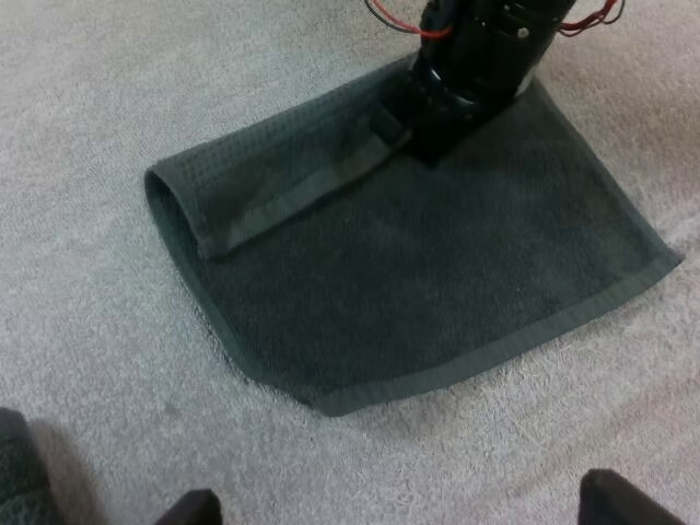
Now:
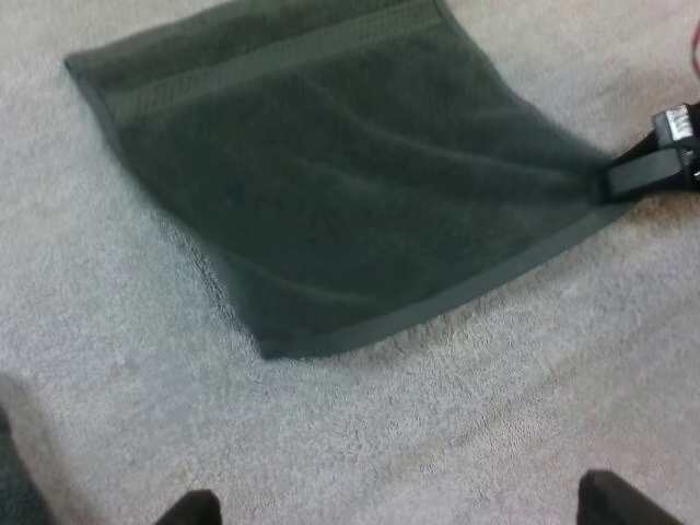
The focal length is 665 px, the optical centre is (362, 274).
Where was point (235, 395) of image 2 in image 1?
[280, 442]
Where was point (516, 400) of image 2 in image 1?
[577, 446]
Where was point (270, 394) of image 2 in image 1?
[316, 440]
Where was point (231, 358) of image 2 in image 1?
[274, 401]
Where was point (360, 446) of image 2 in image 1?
[411, 497]
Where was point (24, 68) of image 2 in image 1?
[58, 97]
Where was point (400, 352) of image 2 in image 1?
[452, 395]
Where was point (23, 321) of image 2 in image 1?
[60, 364]
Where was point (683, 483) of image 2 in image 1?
out of view
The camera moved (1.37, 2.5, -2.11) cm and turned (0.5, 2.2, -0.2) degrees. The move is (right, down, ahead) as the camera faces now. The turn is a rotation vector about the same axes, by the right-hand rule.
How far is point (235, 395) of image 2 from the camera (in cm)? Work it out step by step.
Same point in image 1: (280, 442)
Lens distortion: small
Without the rotation = (280, 442) rotated by (-0.5, -2.2, 0.2) degrees = (253, 449)
Parallax in y = 449 - 395 = 54 px
Pixels from centre = 449 - 274 = 175 px
Depth = (focal length * move down - pixels from centre * move ahead) / parallax = (665 * 2.5 - 175 * (-2.11)) / 54 = (1662.5 - (-369.25)) / 54 = 2031.75 / 54 = 37.6 cm
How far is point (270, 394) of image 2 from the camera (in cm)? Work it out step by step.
Same point in image 1: (316, 440)
Lens distortion: small
Without the rotation = (316, 440) rotated by (-0.5, -2.2, 0.2) degrees = (290, 447)
Parallax in y = 447 - 394 = 53 px
Pixels from centre = 447 - 274 = 173 px
Depth = (focal length * move down - pixels from centre * move ahead) / parallax = (665 * 2.5 - 173 * (-2.11)) / 53 = (1662.5 - (-365.03)) / 53 = 2027.53 / 53 = 38.3 cm
